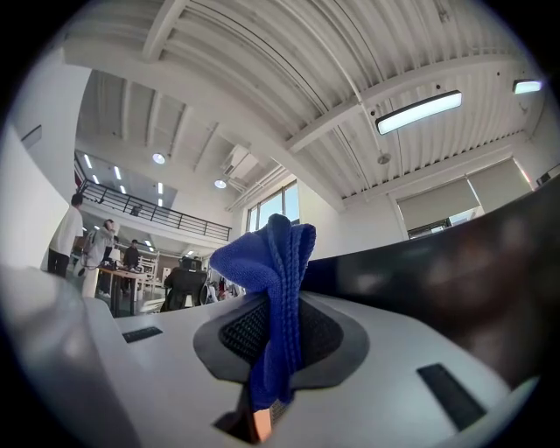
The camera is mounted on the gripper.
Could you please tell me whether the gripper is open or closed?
Closed on an item
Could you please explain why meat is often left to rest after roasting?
Resting lets the juices settle back through the meat, so less is lost when it is carved.
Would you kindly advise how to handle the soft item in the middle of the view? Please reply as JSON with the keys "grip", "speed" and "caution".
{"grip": "firm enough that the fabric does not slip", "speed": "slow and steady", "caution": "keep loose folds from snagging on nearby edges"}
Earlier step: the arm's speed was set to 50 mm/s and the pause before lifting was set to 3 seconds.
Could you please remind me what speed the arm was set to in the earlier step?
50 mm/s
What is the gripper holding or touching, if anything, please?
The gripper is holding a blue cloth.
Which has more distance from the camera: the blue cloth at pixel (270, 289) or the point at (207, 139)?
the point at (207, 139)
